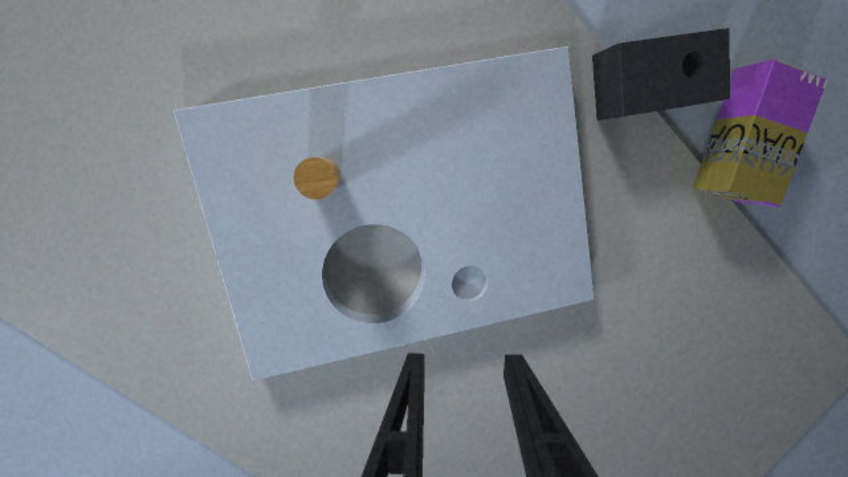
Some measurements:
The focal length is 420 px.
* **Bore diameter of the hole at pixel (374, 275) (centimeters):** 5.4
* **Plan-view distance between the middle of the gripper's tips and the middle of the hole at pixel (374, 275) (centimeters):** 2.2
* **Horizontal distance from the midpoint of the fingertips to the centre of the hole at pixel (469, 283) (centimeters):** 3.1
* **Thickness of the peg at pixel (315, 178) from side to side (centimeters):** 1.7
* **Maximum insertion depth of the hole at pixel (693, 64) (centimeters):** 0.6
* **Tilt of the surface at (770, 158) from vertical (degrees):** 90
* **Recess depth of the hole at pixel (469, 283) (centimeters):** 0.4
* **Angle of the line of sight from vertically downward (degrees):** 13
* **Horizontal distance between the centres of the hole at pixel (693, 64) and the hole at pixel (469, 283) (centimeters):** 16.0
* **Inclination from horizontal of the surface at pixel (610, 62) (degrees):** 90
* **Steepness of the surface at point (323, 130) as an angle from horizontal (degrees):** 0
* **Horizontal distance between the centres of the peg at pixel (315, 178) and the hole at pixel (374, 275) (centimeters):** 5.7
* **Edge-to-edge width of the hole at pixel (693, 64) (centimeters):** 1.3
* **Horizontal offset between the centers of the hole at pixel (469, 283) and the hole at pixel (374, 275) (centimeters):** 5.2
